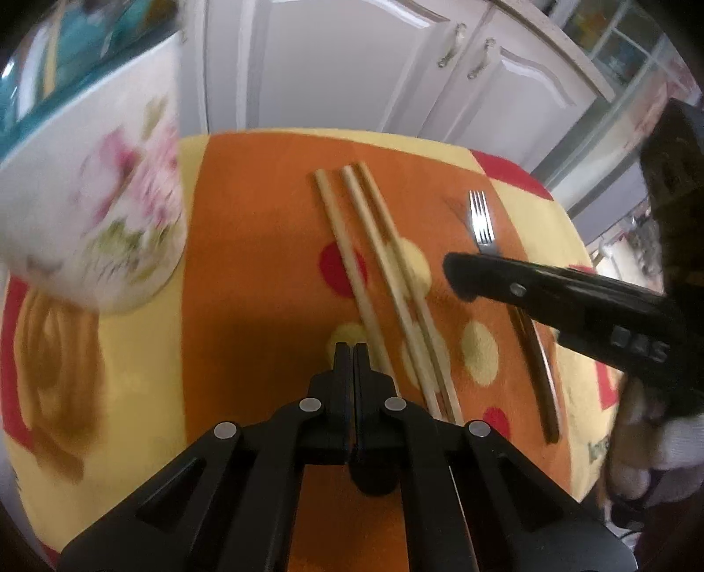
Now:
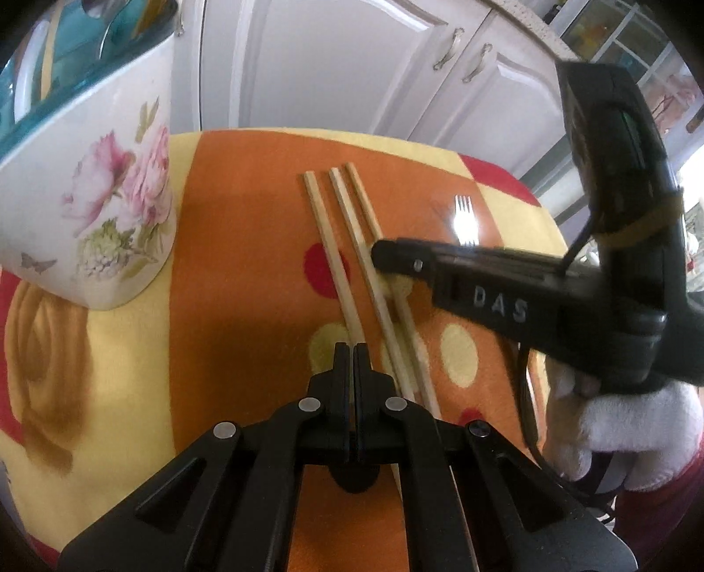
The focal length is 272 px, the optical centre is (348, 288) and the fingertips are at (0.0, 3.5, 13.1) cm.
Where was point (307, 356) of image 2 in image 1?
[325, 356]
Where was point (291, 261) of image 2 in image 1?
[306, 261]
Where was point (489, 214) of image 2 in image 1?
[503, 209]
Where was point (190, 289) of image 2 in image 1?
[202, 292]
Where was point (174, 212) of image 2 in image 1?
[184, 216]
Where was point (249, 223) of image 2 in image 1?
[261, 224]
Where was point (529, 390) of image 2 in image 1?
[550, 386]
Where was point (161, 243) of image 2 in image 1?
[172, 246]
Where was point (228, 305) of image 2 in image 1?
[242, 307]
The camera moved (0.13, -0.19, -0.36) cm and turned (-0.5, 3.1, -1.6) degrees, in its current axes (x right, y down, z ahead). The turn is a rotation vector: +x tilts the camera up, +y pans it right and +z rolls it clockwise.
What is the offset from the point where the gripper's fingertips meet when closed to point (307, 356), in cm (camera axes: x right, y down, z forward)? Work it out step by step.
In image 1: (325, 356)
Lens distortion: small
Corrected for the turn = (325, 356) rotated by (0.5, -3.1, 1.6) degrees = (308, 353)
Disparity in y = 353 − 356 = -3 px, too small to triangulate
Depth by eye ≈ 13.3 cm
Right of the camera ≈ -2.1 cm
Down from the camera ≈ 3.5 cm
From the fingertips = (right, down, depth) − fingertips = (-2.1, 3.5, 13.3) − (0.0, 3.5, 13.1) = (-2.1, 0.0, 0.2) cm
If I closed now, would that point be between the fingertips? maybe
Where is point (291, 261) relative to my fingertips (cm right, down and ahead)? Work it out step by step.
In image 1: (306, 261)
Lens distortion: small
Corrected for the turn = (306, 261) rotated by (0.5, -3.1, 1.6) degrees = (292, 257)
Disparity in y = 257 − 261 = -4 px, too small to triangulate
Depth by eye ≈ 15.1 cm
Right of the camera = (x − centre x) × depth ÷ focal length = (291 − 348) × 15.1 ÷ 272 = -3.2 cm
Down from the camera = (y − centre y) × depth ÷ focal length = (261 − 288) × 15.1 ÷ 272 = -1.5 cm
From the fingertips = (right, down, depth) − fingertips = (-3.2, -1.5, 15.1) − (0.0, 3.5, 13.1) = (-3.2, -5.0, 2.0) cm
If I closed now, would that point be between the fingertips? no
